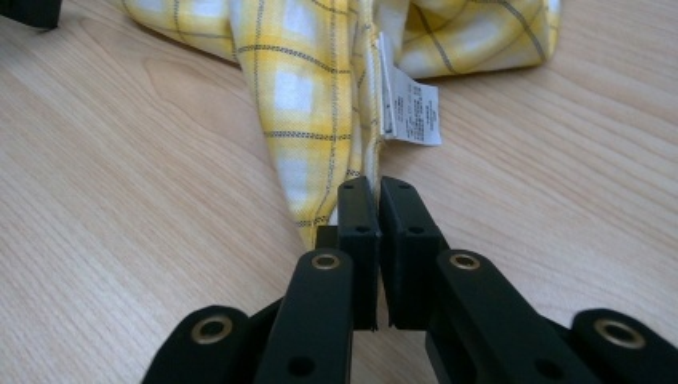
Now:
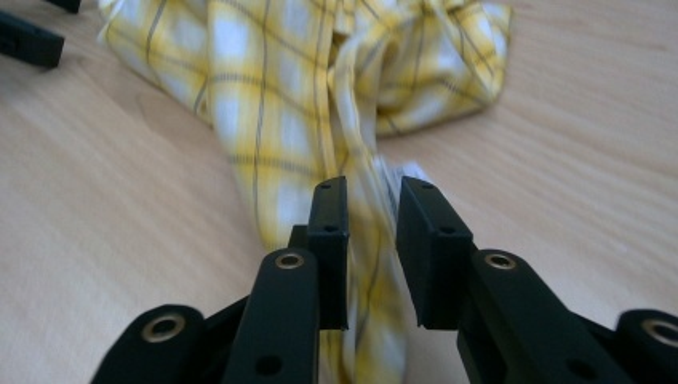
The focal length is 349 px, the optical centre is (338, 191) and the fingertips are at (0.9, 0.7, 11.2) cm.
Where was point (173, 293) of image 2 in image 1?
[188, 277]
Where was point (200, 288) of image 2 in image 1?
[218, 272]
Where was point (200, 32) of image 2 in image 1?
out of view
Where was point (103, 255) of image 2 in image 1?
[109, 235]
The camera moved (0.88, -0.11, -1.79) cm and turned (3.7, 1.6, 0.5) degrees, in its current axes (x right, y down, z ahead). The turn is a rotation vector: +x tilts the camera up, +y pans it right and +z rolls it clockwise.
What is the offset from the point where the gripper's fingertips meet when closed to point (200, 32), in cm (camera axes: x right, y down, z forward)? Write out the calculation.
Match in image 1: out of view, so can't triangulate
Estimated depth ≈ 18.3 cm
Right of the camera = (x - centre x) * depth / focal length = (200 - 338) * 18.3 / 349 = -7.2 cm
Down from the camera = (y - centre y) * depth / focal length = (32 - 191) * 18.3 / 349 = -8.3 cm
From the fingertips = (right, down, depth) - fingertips = (-7.2, -8.3, 18.3) - (0.9, 0.7, 11.2) = (-8.1, -9.0, 7.1) cm
If I closed now, would that point be between the fingertips? no
